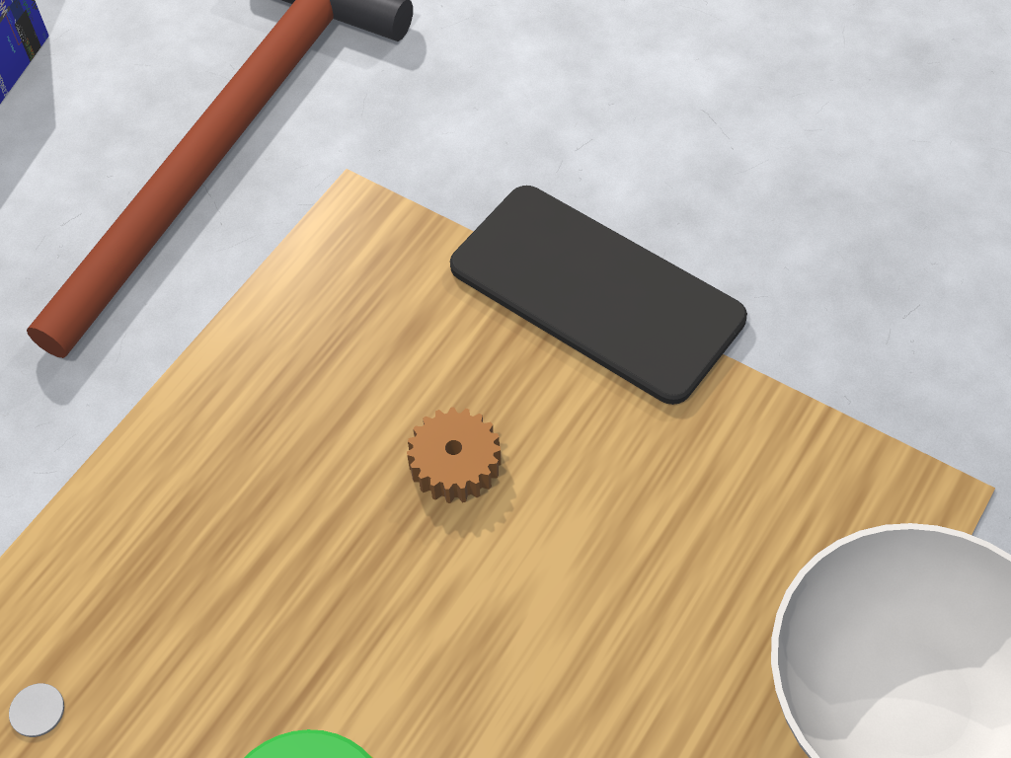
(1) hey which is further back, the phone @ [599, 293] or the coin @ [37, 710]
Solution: the phone
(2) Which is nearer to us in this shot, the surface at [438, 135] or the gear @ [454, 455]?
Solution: the gear @ [454, 455]
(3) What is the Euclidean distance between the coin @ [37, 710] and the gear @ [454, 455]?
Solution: 230 mm
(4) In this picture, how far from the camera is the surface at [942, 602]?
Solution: 658 mm
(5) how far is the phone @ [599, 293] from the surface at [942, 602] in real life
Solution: 240 mm
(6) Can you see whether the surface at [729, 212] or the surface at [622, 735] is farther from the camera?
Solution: the surface at [729, 212]
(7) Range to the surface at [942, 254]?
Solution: 782 mm
